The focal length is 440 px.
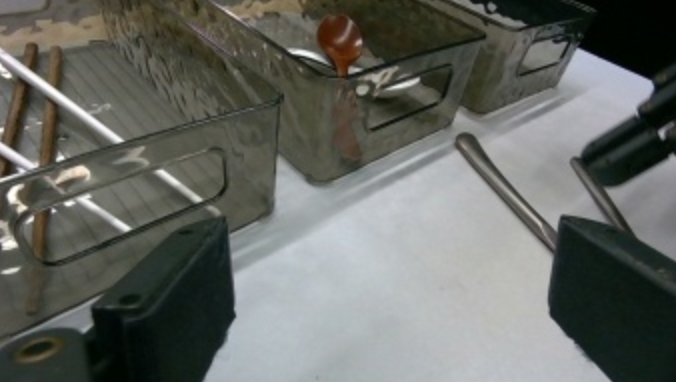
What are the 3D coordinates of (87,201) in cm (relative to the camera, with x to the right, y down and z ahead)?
(-13.0, 0.5, 23.0)

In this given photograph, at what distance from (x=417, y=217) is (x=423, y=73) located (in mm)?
94

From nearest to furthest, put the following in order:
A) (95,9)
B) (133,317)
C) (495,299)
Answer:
(133,317) < (495,299) < (95,9)

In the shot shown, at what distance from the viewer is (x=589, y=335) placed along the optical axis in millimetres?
82

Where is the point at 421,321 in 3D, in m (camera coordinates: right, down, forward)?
(0.042, 0.066, 0.215)

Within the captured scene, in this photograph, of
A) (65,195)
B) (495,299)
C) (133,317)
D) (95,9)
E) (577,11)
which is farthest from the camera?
(577,11)

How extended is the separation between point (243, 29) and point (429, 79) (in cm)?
14.0

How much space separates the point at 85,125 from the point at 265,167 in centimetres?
14.9

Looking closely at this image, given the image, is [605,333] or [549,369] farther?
[549,369]

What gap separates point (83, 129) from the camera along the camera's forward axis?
0.29 meters

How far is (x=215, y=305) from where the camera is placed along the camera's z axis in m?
0.09

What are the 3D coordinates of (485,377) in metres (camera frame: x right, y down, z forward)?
(0.069, 0.087, 0.195)

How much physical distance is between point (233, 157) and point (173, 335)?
0.15 meters

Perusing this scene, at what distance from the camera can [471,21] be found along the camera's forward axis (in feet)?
1.12

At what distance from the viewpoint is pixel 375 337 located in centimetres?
20.5

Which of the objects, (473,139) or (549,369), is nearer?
(549,369)

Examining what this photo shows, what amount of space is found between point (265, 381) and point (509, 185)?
21.2cm

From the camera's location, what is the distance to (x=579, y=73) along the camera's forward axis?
48.4 centimetres

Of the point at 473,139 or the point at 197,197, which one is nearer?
the point at 197,197

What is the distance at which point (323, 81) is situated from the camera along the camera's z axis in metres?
0.23

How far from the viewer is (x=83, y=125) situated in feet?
0.97

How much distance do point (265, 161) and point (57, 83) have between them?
0.20 m

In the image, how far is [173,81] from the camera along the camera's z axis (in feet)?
1.00
